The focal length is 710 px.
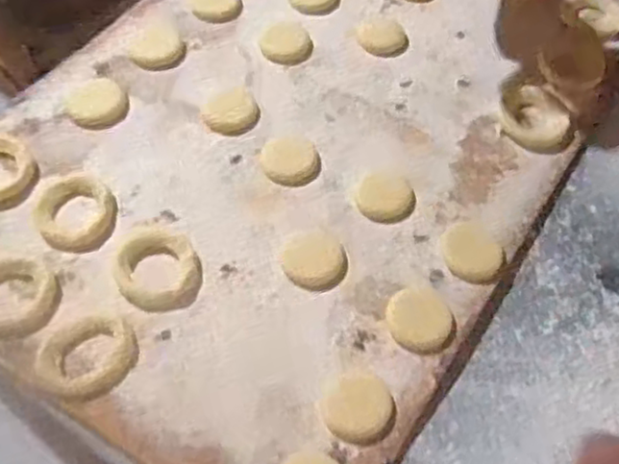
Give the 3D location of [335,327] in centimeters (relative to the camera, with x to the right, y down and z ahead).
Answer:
(2.0, 6.8, 51.2)

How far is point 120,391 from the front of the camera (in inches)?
19.48

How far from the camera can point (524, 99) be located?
24.50 inches

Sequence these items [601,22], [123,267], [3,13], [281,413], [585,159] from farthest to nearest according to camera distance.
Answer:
[3,13] → [601,22] → [585,159] → [123,267] → [281,413]

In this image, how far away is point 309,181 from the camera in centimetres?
58.3

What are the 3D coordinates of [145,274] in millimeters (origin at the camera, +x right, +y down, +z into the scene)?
(-118, 30, 537)

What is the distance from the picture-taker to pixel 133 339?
51.4cm

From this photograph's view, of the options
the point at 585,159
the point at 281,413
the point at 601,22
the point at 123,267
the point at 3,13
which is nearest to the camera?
the point at 281,413

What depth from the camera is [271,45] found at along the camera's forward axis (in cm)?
66.2

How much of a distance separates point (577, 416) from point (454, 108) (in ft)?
0.941

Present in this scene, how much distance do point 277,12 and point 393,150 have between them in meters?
0.196

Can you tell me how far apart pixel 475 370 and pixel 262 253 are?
7.09 inches

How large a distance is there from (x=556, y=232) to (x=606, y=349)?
105mm

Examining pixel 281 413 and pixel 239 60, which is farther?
pixel 239 60

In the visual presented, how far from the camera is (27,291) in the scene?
1.752ft

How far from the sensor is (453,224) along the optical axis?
21.90 inches

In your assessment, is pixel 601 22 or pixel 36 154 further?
pixel 601 22

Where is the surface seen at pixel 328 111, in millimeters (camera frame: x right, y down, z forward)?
(17, -105, 622)

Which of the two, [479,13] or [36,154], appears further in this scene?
[479,13]

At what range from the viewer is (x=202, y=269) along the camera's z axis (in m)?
0.542

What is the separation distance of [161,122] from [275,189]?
12.0 cm

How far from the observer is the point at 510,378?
0.494 metres

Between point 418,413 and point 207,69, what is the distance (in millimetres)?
359
